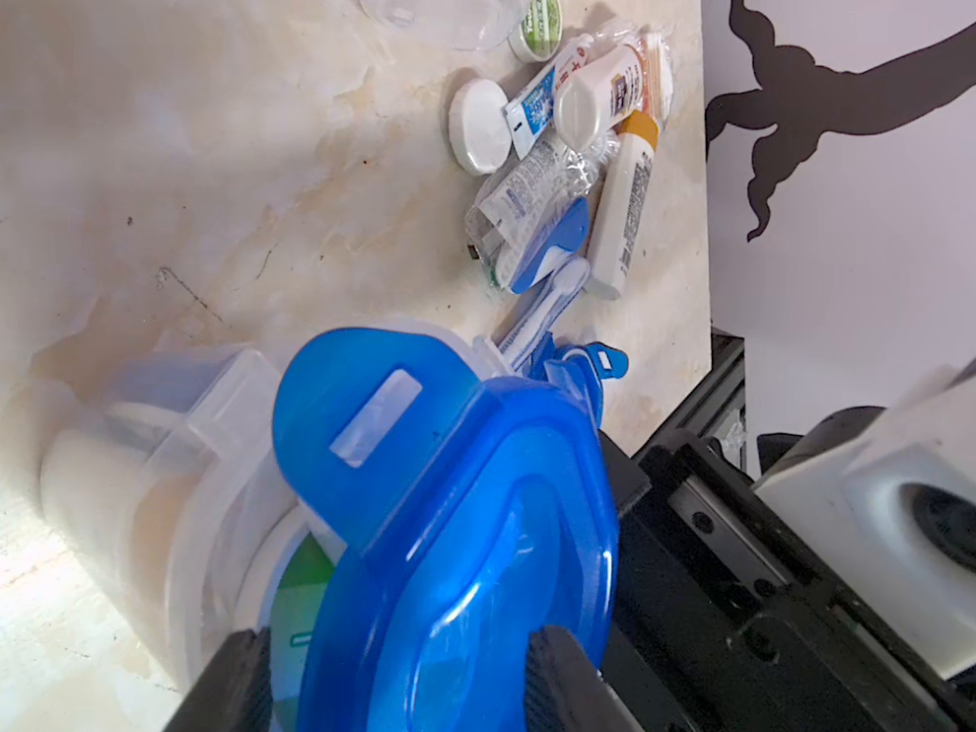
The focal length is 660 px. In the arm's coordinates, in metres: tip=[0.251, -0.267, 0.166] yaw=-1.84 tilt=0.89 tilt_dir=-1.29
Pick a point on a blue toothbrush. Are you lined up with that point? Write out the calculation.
Blue toothbrush: at (536, 313)
Where the gripper would land if it went straight down: (391, 671)
Offset right in the picture ≈ 0.273 m
Offset up in the picture ≈ 0.027 m
Picture right, in the arm's axes = (cos(yaw), sin(yaw)) = (cos(-1.84), sin(-1.84)) = (-0.266, -0.964)
Picture up, in the arm's axes = (-sin(yaw), cos(yaw)) = (0.964, -0.266)
Move = offset right × picture right + offset up × picture up = 0.273 × (-0.266, -0.964) + 0.027 × (0.964, -0.266) = (-0.047, -0.270) m
Goal = tip + move = (0.251, -0.267) + (-0.047, -0.270) = (0.204, -0.537) m
Distance to move = √((-0.047)² + (-0.270)²) = 0.274 m
Lined up (within 0.02 m)? 0.274 ≥ 0.02, so no
